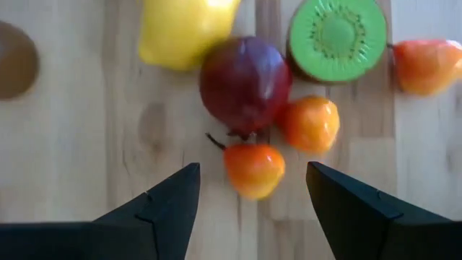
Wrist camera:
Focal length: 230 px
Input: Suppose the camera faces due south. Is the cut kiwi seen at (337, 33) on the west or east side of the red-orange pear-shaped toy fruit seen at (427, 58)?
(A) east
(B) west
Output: (A)
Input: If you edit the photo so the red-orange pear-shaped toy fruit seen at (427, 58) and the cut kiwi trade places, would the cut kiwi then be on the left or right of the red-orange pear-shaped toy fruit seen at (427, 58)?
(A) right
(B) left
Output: (A)
